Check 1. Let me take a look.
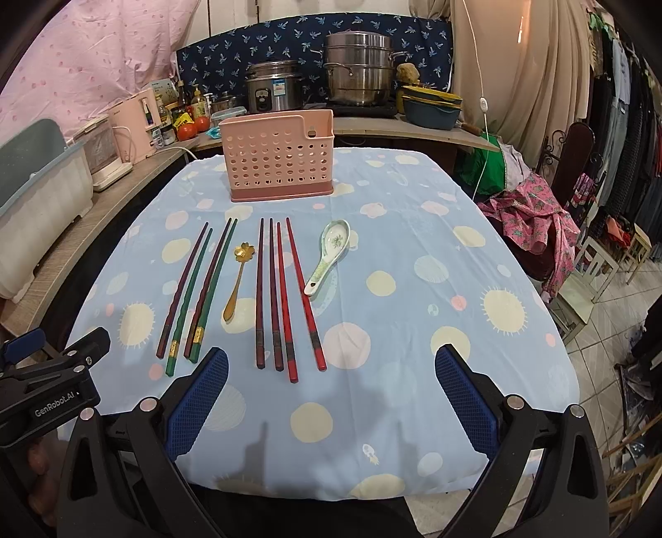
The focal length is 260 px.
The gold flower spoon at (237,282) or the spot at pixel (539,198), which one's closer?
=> gold flower spoon at (237,282)
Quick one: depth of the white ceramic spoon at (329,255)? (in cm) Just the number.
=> 31.8
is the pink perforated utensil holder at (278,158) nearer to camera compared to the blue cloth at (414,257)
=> nope
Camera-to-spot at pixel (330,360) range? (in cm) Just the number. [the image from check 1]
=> 22.4
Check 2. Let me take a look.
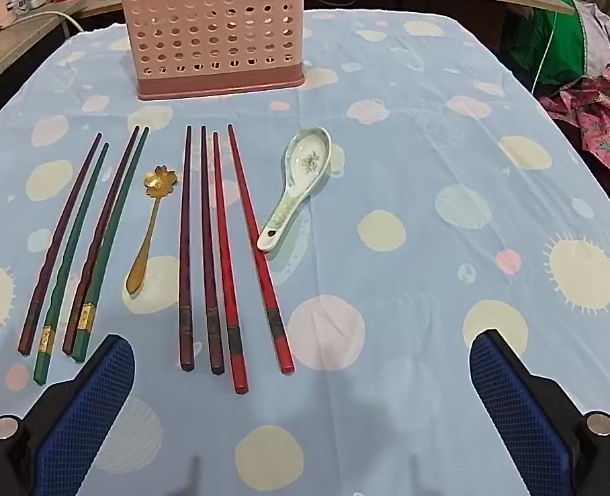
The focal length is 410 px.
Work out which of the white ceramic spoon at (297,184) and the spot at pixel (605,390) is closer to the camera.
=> spot at pixel (605,390)
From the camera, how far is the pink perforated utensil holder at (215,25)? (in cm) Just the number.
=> 36.1
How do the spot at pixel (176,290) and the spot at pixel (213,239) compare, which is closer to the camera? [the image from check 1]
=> spot at pixel (176,290)
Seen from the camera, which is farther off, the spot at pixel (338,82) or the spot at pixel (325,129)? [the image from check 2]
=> spot at pixel (338,82)
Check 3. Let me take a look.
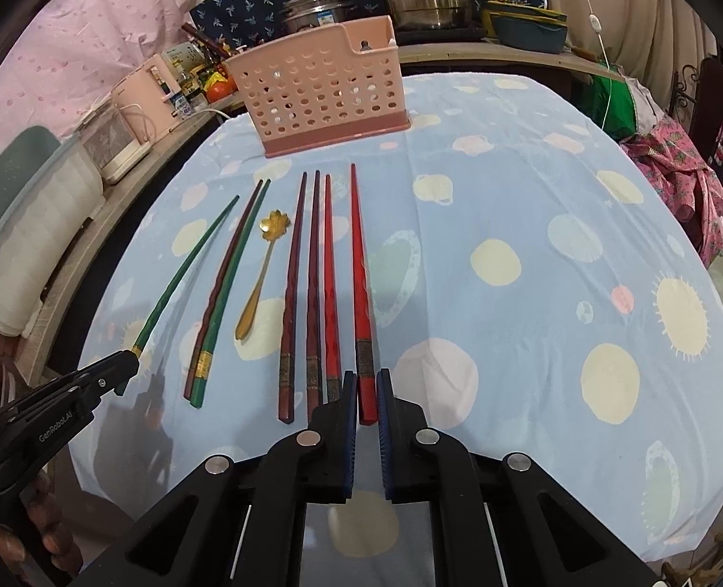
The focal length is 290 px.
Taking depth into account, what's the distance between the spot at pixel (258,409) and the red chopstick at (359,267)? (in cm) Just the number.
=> 11.0
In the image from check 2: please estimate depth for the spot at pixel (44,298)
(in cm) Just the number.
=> 25.0
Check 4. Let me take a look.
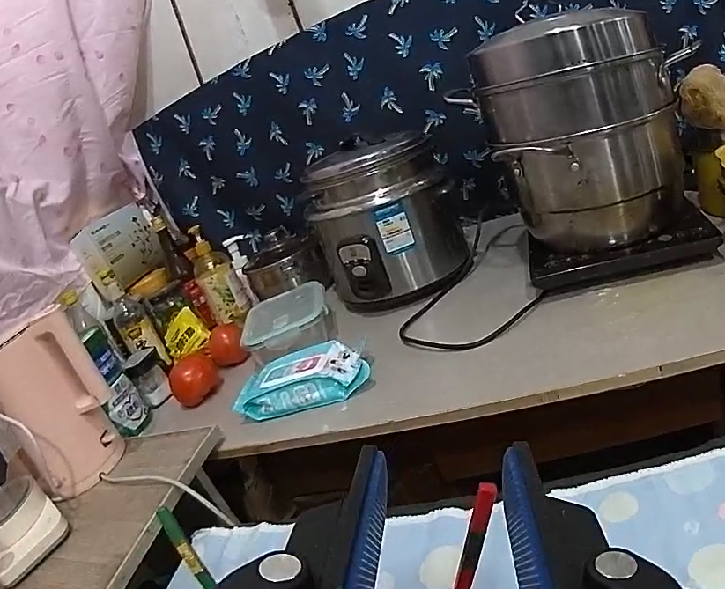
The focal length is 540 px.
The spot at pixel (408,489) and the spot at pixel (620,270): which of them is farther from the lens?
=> spot at pixel (408,489)
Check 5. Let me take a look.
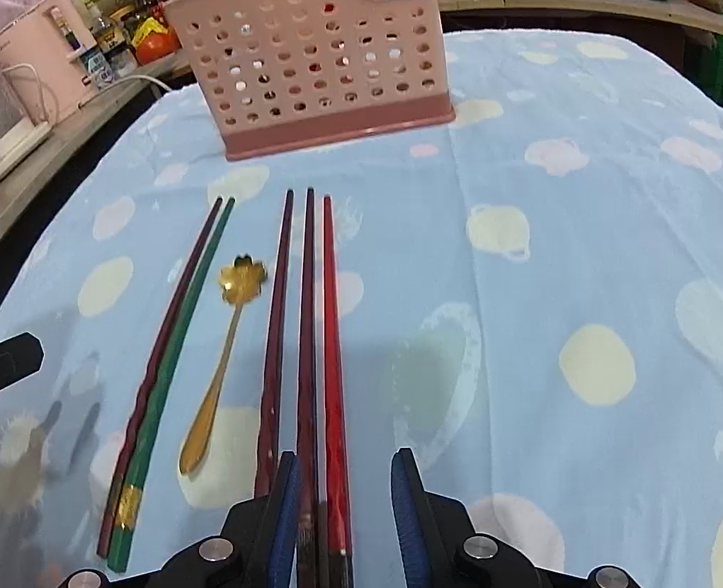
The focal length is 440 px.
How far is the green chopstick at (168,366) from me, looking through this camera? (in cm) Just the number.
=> 20.3
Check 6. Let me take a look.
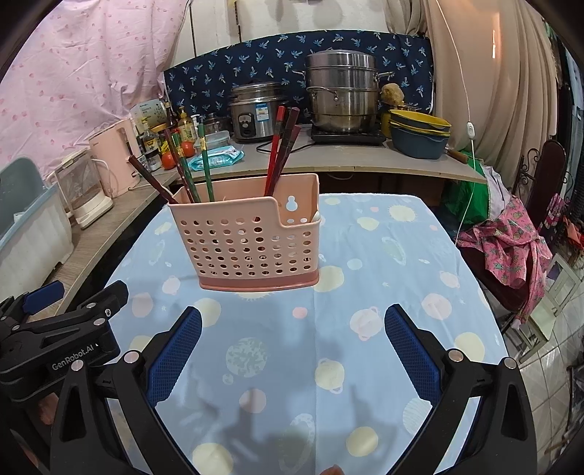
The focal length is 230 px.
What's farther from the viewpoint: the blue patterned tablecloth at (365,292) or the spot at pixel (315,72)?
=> spot at pixel (315,72)
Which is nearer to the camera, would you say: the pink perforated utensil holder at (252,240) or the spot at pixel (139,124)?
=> pink perforated utensil holder at (252,240)
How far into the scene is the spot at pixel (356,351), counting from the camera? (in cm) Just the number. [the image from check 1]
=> 23.1
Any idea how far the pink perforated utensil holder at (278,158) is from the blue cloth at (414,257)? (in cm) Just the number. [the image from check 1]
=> 26.1
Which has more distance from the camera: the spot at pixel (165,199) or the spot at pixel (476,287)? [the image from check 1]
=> spot at pixel (165,199)
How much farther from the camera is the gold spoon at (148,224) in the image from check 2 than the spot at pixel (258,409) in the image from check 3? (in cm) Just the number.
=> 13.8
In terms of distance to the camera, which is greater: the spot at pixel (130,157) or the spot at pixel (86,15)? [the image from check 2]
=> spot at pixel (86,15)
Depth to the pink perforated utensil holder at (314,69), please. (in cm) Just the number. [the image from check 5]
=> 28.5
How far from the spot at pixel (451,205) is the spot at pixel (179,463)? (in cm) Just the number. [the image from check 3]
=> 26.8
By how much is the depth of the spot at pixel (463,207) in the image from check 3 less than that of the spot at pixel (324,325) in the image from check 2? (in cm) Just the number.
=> 3.5
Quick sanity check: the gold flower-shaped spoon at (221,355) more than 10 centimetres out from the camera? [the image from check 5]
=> yep
